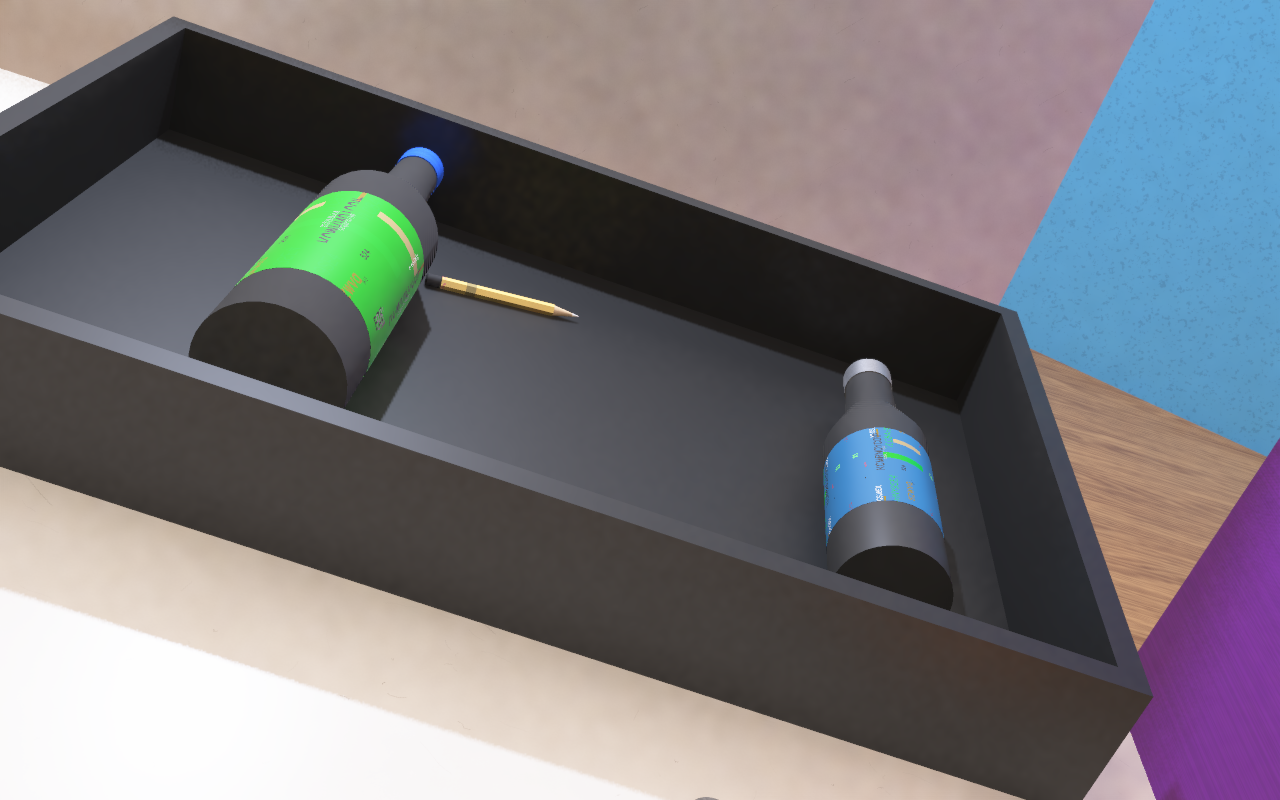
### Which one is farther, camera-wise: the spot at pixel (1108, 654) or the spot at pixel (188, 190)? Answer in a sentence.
The spot at pixel (188, 190) is more distant.

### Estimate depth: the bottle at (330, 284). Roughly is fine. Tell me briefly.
Estimated at 65cm.

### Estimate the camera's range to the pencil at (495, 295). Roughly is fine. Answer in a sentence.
The camera is 85cm from the pencil at (495, 295).

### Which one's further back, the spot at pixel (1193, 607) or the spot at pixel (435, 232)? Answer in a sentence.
My answer is the spot at pixel (1193, 607).

